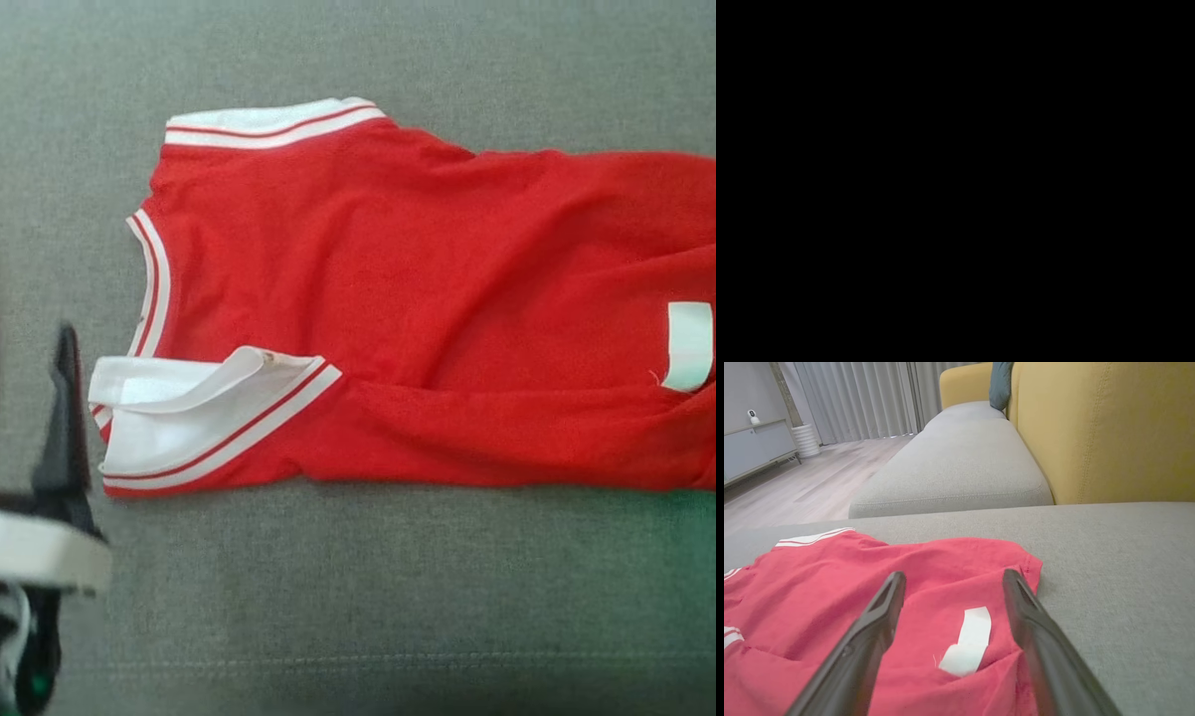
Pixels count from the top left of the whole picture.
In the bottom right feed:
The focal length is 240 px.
Depth reading at the spot at (803, 510)?
[A] 16.9 inches
[B] 32.5 inches
[C] 62.5 inches
Answer: [C] 62.5 inches
What distance is the label located at (970, 637) from the camera at?
[A] 16.0 inches
[B] 7.4 inches
Answer: [B] 7.4 inches
Going by depth from the camera, is the cloth located at (832, 584) the nearer one relative to the spot at (1158, 610)?
[A] No
[B] Yes
Answer: [A] No
distance from camera to the spot at (867, 476)?
[A] 37.4 inches
[B] 17.0 inches
[C] 7.7 inches
[D] 82.1 inches
Answer: [D] 82.1 inches
